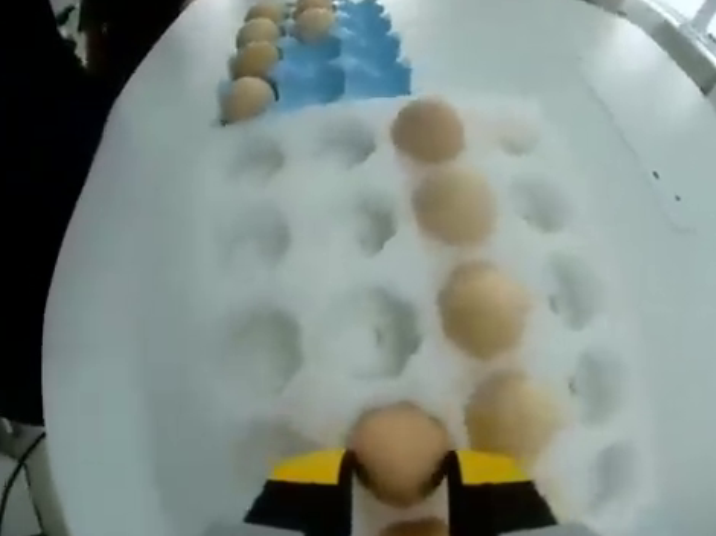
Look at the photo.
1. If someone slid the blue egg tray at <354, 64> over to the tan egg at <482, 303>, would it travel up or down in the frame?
down
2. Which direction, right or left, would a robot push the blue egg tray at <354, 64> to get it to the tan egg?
right
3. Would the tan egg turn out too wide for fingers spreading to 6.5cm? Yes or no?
no
